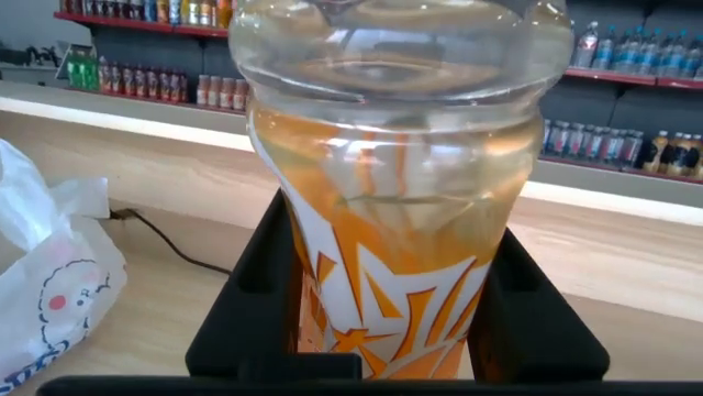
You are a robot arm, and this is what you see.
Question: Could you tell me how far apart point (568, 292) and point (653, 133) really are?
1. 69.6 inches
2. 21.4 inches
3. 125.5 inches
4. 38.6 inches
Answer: 1

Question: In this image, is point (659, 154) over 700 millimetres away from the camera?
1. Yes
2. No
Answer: 1

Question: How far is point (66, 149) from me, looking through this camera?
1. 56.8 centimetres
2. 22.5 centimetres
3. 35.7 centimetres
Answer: 1

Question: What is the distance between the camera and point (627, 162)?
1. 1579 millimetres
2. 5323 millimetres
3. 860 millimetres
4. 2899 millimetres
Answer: 1

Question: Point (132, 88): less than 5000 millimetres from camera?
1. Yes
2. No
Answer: 1

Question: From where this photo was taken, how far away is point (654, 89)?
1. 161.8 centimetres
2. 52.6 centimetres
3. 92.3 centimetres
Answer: 1

